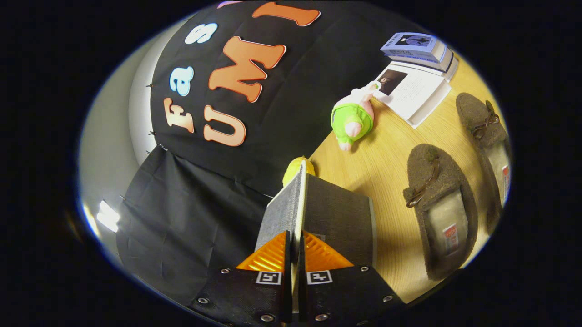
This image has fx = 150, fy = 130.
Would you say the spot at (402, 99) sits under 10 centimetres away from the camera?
No
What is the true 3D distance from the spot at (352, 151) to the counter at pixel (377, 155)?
~11.7 centimetres
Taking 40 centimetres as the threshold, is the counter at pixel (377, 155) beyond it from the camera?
No
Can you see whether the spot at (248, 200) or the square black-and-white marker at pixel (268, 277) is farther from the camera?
The spot at (248, 200)
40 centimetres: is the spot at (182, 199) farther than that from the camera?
Yes
